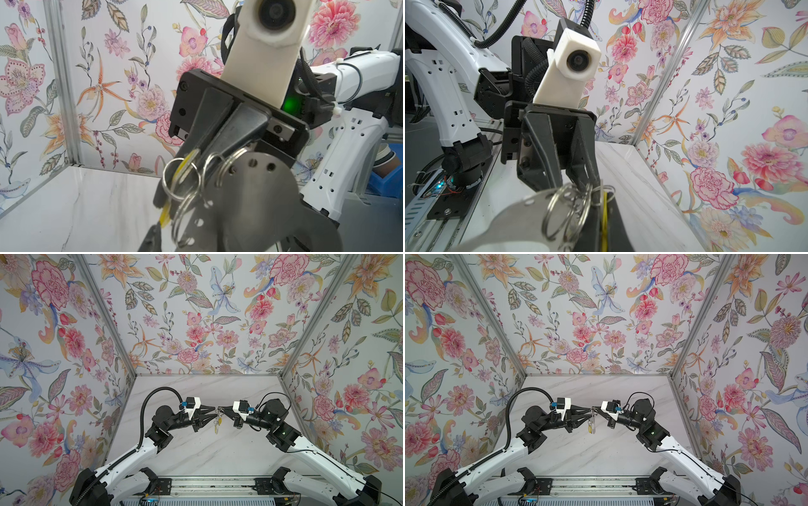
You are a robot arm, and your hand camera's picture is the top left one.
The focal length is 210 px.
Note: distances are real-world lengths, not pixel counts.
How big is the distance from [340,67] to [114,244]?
561 mm

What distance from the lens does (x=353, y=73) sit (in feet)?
1.055

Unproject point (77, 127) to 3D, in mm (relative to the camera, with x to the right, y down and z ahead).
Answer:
(-495, 4, 812)

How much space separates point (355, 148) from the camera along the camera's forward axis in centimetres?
40.3

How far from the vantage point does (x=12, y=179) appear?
2.036 feet

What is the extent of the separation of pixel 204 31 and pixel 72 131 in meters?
0.613

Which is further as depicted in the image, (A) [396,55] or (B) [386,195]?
(B) [386,195]

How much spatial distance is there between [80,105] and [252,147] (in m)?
0.820

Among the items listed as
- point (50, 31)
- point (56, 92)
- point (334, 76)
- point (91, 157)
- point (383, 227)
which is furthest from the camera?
point (91, 157)

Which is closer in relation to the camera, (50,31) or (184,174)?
(184,174)

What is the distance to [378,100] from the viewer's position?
0.391m

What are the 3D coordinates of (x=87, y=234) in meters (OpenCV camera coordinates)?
(-0.283, 0.248, 0.521)

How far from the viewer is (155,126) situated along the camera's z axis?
0.773 metres

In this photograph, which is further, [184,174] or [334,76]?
[334,76]

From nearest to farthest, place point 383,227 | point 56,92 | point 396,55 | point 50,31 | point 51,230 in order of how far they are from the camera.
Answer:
point 396,55 < point 51,230 < point 383,227 < point 50,31 < point 56,92

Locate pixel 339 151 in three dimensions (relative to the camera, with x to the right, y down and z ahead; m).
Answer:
(0.254, 0.044, 0.415)

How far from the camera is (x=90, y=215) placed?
0.570 m

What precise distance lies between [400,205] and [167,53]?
2.600ft

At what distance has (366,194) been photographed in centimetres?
72.0

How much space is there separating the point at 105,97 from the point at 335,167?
0.718 metres

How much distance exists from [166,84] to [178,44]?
0.130 meters

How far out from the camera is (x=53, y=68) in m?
0.714

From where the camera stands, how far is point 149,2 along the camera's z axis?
0.639 meters
